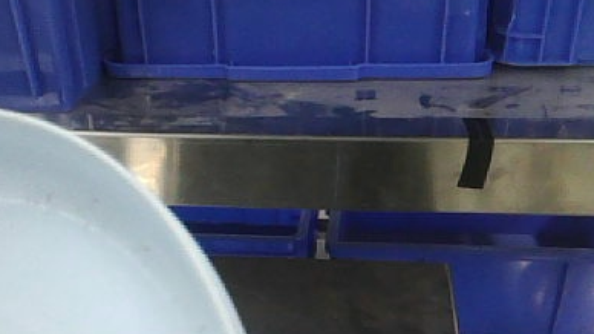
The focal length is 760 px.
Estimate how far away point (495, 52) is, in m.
0.70
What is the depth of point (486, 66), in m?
0.68
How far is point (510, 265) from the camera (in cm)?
106.0
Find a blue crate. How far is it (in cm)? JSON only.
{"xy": [218, 2], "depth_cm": 68.2}
